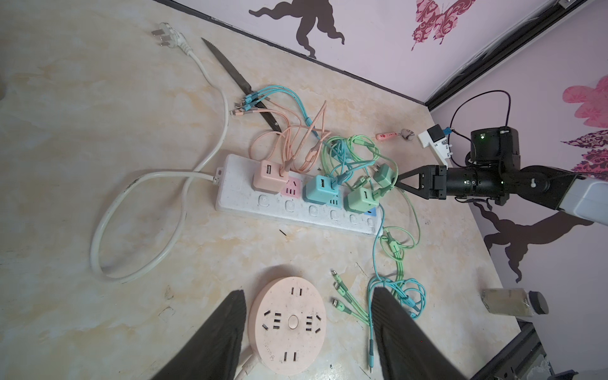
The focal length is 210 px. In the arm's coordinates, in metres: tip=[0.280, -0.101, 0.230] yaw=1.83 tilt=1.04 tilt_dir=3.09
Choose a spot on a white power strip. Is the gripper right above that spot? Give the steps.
White power strip: pixel (292, 213)
Where the gripper would land: (224, 304)
Offset right in the picture ≈ 0.075 m
Offset up in the picture ≈ 0.115 m
Picture right, in the arm's axes = (cos(yaw), sin(yaw)) = (cos(1.83), sin(1.83)) = (-0.256, 0.967)
Picture up, in the arm's axes = (-sin(yaw), cos(yaw)) = (-0.967, -0.256)
Move = offset right * picture right + offset up * picture up = 0.075 * (-0.256, 0.967) + 0.115 * (-0.967, -0.256) = (-0.130, 0.043) m
New position = tip + move = (0.280, -0.101) + (-0.130, 0.043) = (0.150, -0.058) m
Length of the move = sqrt((-0.130)^2 + 0.043^2) = 0.137 m
Lined up (within 0.02 m)? 0.137 >= 0.02, so no
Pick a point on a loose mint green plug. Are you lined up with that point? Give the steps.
Loose mint green plug: pixel (384, 174)
Where the gripper would land: (224, 304)
Offset right in the picture ≈ 0.214 m
Offset up in the picture ≈ 0.184 m
Picture right, in the arm's axes = (cos(yaw), sin(yaw)) = (cos(1.83), sin(1.83)) = (-0.256, 0.967)
Picture up, in the arm's axes = (-sin(yaw), cos(yaw)) = (-0.967, -0.256)
Move = offset right * picture right + offset up * picture up = 0.214 * (-0.256, 0.967) + 0.184 * (-0.967, -0.256) = (-0.233, 0.160) m
New position = tip + move = (0.280, -0.101) + (-0.233, 0.160) = (0.047, 0.059) m
Length of the move = sqrt((-0.233)^2 + 0.160^2) = 0.283 m
Lined up (within 0.02 m)? 0.283 >= 0.02, so no
